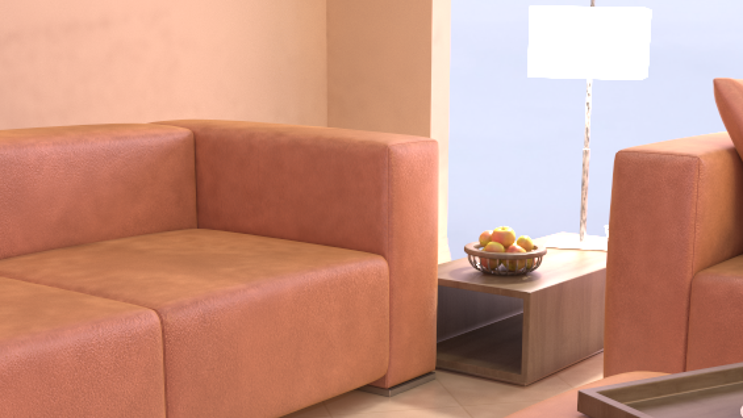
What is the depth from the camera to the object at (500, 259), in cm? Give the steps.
Edge pixels: (464, 250), (545, 255)
Actual size across the view ≈ 23.1 cm
Size in pixels = sqrt((545 - 464)^2 + (255 - 250)^2) = 81 px
Focal length ≈ 1170 px
Distance = focal length * actual size / size in pixels = 1170 * 23.1 / 81 = 333.7 cm
